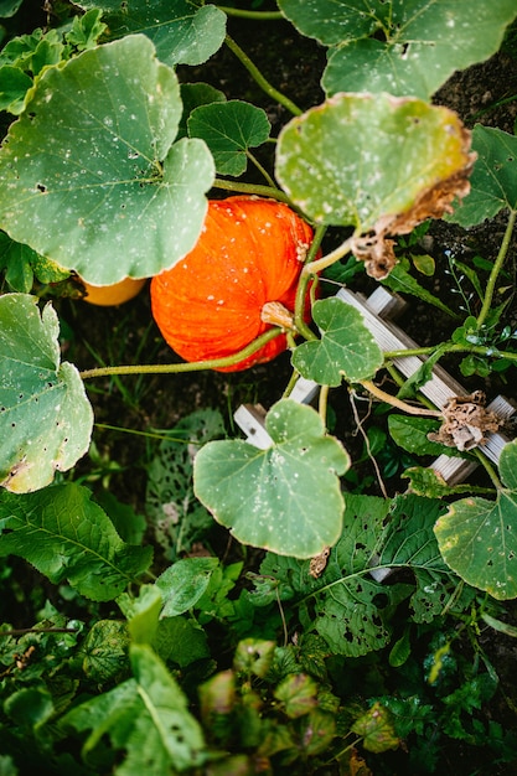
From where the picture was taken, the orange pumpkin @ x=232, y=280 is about 1.21m away.
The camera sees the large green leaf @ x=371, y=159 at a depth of 0.99m.
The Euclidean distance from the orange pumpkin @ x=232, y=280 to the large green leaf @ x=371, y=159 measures 0.27m.
